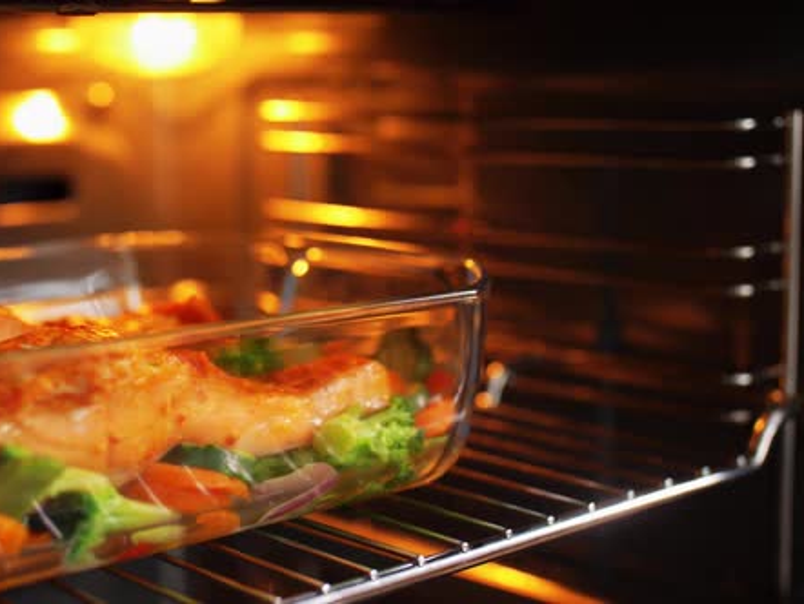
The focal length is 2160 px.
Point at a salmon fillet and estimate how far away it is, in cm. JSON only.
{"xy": [60, 422], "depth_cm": 59.0}
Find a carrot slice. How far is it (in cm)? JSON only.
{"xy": [186, 488], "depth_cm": 62.0}
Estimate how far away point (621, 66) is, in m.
0.816
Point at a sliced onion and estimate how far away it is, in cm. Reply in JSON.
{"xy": [293, 490], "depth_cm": 64.2}
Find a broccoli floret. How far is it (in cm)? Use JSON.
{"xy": [93, 512], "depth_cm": 59.6}
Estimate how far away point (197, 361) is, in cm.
62.7
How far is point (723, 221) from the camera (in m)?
0.798
